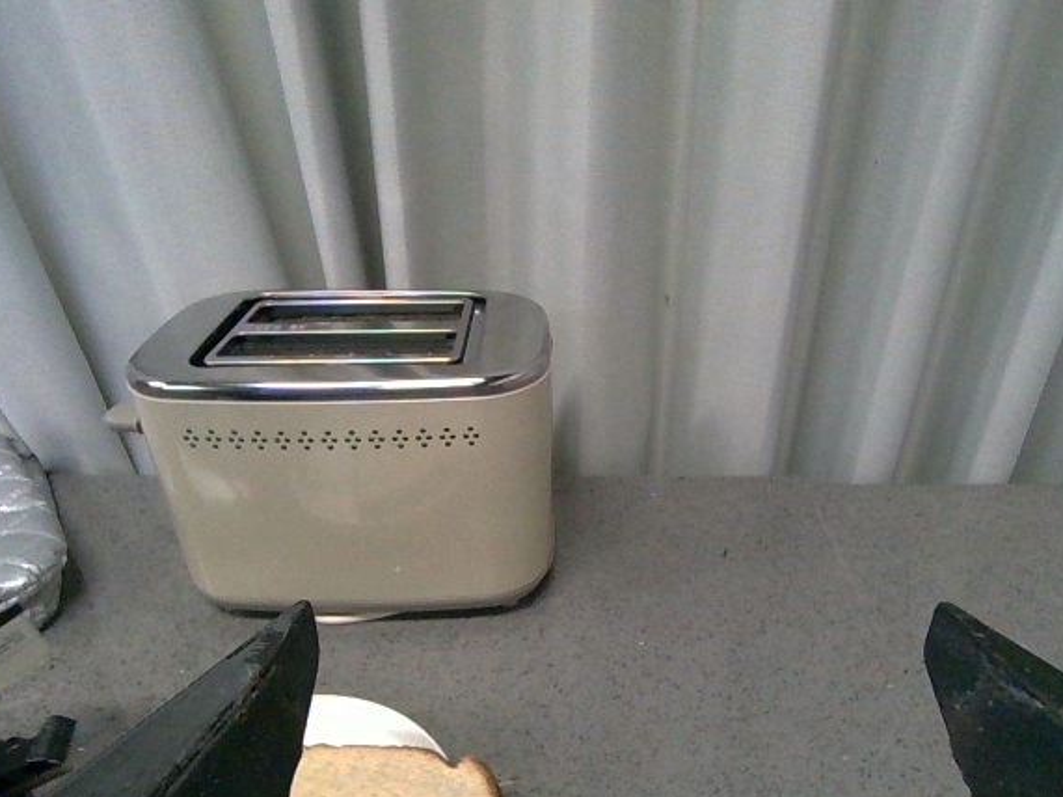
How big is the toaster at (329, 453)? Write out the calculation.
Real span ~ 23.5 cm
Opposite edges: (151, 453), (550, 453)
Span in the image = 550 - 151 = 399 px
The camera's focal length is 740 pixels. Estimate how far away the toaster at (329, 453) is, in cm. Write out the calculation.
Distance = focal length * real span / span in the image = 740 * 23.5 / 399 = 43.6 cm
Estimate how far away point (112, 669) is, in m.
0.467
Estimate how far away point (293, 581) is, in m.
0.475
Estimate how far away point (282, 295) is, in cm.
51.7
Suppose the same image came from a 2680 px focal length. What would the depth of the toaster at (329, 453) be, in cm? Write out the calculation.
Distance = focal length * real span / span in the image = 2680 * 23.5 / 399 = 157.8 cm
